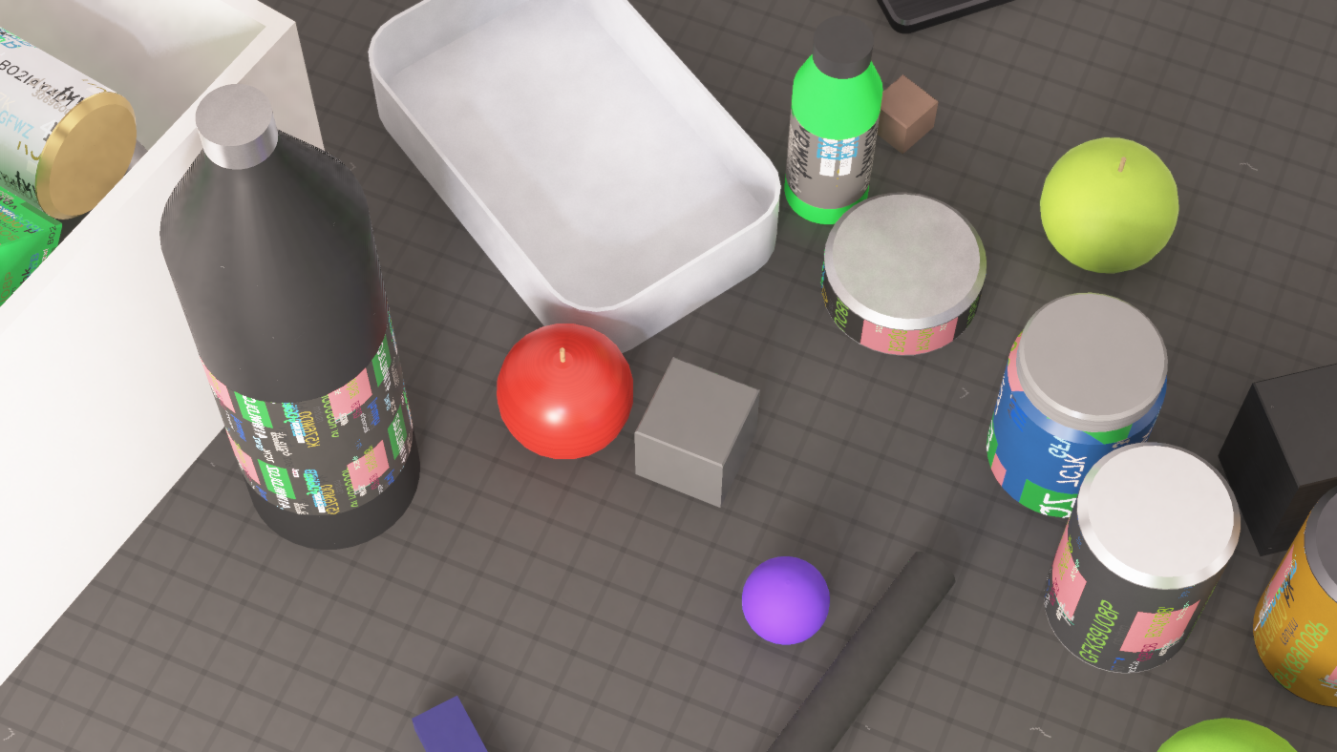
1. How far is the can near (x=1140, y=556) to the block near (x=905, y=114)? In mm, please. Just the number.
325
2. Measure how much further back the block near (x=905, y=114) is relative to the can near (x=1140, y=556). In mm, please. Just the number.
221
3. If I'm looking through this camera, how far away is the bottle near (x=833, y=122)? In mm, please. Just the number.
1144
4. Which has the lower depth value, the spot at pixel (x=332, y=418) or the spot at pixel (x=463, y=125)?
spot at pixel (x=332, y=418)
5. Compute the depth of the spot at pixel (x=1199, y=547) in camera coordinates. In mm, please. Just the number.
1012
